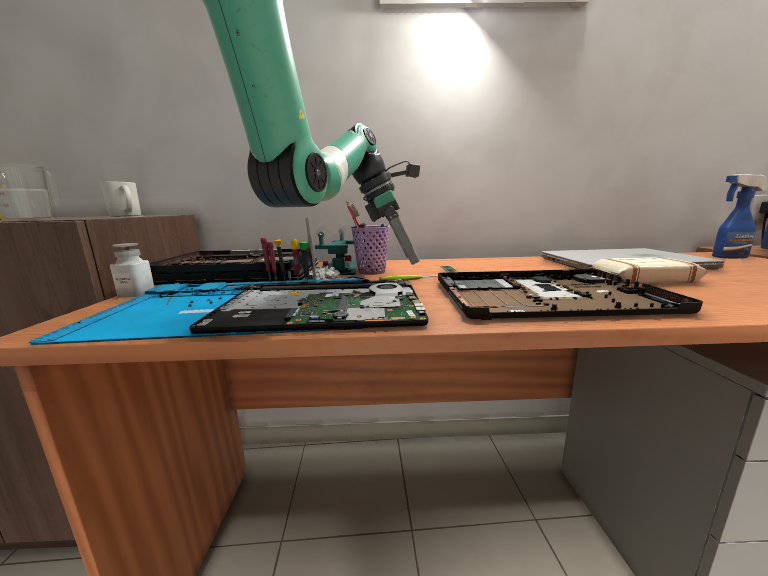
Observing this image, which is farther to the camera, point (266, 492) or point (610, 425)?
point (266, 492)

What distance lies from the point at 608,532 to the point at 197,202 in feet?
5.175

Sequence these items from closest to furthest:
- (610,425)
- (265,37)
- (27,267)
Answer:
1. (265,37)
2. (27,267)
3. (610,425)

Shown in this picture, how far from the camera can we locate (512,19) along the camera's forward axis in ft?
3.033

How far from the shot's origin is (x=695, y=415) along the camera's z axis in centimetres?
62.8

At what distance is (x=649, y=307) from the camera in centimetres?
48.9

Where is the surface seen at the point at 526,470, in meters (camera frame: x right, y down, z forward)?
(0.502, 0.643, 1.109)

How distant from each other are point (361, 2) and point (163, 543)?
4.805ft

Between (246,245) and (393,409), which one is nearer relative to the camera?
(246,245)

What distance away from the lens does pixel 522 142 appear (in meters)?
1.010

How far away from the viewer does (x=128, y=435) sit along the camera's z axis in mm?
609

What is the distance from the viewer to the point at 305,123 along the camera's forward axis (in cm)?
39.3

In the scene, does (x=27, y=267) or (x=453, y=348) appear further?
(x=27, y=267)

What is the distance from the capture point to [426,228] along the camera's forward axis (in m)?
1.071

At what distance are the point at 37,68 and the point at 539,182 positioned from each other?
156.5 centimetres

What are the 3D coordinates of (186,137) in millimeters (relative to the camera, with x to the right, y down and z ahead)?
(-615, -469, 981)

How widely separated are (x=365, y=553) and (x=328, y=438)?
18.06 inches

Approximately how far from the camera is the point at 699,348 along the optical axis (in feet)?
2.097

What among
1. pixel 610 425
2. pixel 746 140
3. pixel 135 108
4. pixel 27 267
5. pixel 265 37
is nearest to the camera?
pixel 265 37

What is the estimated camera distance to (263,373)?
0.997 m

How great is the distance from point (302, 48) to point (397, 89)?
30.1 centimetres

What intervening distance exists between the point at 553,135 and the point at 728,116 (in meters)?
0.563

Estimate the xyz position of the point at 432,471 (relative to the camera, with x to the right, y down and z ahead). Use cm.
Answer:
(17.2, 64.9, 111.3)
